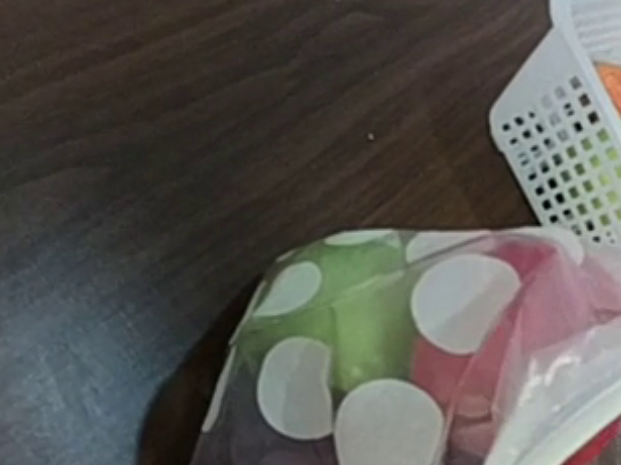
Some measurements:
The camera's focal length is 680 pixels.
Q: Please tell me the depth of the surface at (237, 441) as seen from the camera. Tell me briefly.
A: The surface at (237, 441) has a depth from the camera of 20.9 centimeters.
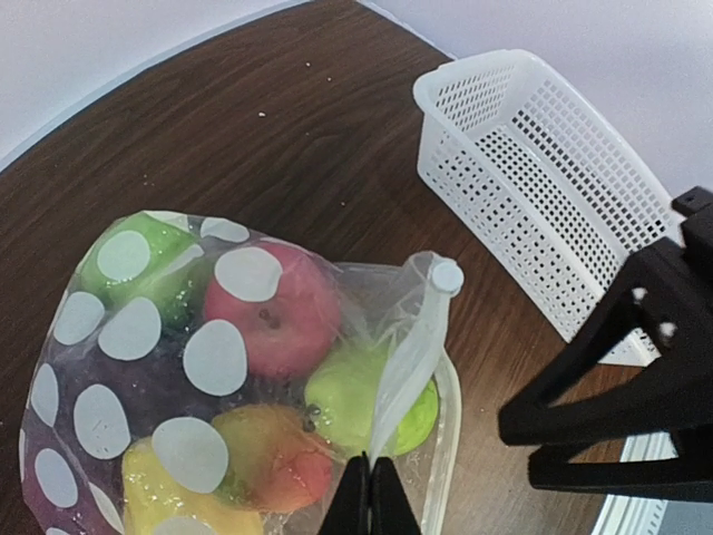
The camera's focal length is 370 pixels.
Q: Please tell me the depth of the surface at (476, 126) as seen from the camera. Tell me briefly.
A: The surface at (476, 126) has a depth from the camera of 42.1 centimeters.
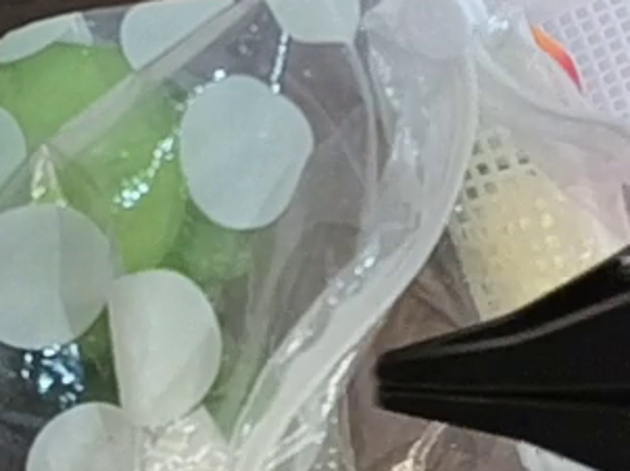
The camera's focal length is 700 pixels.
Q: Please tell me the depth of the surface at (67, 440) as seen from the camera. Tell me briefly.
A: The surface at (67, 440) has a depth from the camera of 13.1 centimeters.
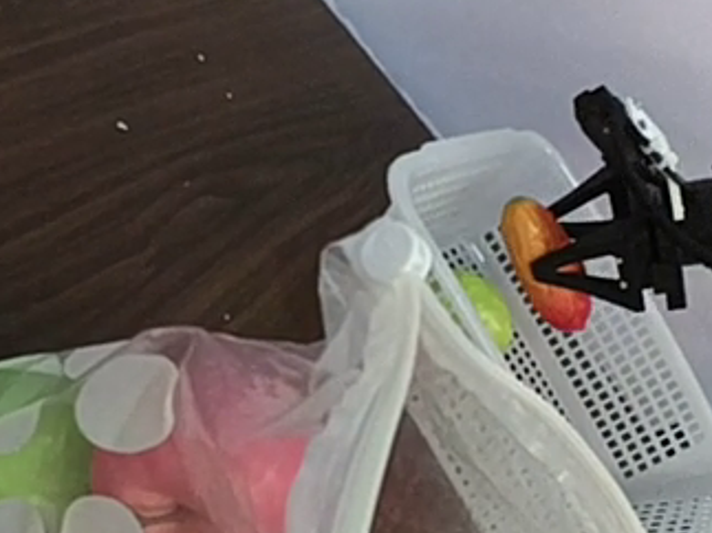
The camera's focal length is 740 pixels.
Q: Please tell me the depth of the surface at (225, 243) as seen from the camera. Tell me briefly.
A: The surface at (225, 243) has a depth from the camera of 44.7 centimeters.
